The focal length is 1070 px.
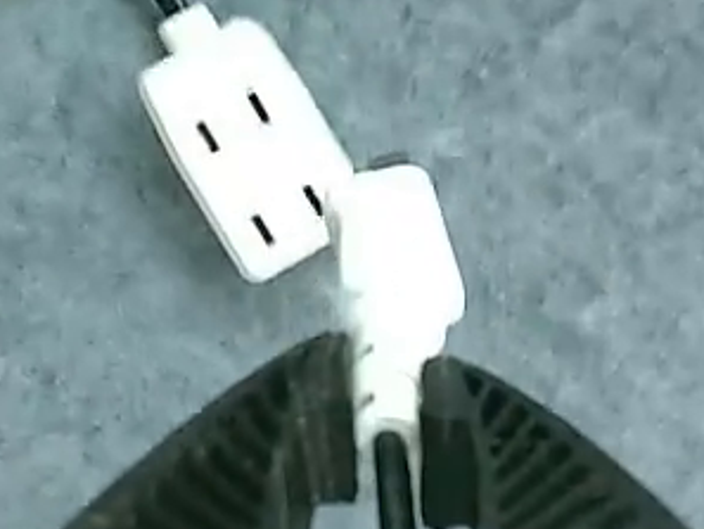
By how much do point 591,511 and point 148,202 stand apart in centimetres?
17.3

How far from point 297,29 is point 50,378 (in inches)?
3.87

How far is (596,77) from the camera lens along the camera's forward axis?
23.7cm

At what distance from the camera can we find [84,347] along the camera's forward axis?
26.0cm

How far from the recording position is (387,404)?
125 mm

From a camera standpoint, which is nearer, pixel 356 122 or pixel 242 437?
pixel 242 437

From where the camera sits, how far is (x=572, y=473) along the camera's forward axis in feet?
0.34

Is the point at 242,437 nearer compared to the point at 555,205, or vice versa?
the point at 242,437

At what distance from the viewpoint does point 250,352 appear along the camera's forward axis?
25.7 centimetres

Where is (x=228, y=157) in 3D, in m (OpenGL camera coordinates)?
(-0.025, 0.021, -0.219)

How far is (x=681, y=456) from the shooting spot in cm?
24.8

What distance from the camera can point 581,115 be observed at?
239mm

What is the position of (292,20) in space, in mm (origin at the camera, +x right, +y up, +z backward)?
(-14, 56, -245)

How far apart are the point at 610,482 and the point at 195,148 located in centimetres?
13.6

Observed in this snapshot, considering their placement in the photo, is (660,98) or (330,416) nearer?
(330,416)

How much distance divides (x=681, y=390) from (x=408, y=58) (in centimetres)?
9.9

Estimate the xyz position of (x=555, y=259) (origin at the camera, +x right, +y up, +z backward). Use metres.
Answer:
(0.047, 0.001, -0.245)

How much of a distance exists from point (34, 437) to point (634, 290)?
143 millimetres

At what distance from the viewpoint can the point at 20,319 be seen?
0.26m

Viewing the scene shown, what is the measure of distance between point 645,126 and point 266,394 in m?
0.15

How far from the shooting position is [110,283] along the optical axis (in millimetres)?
257
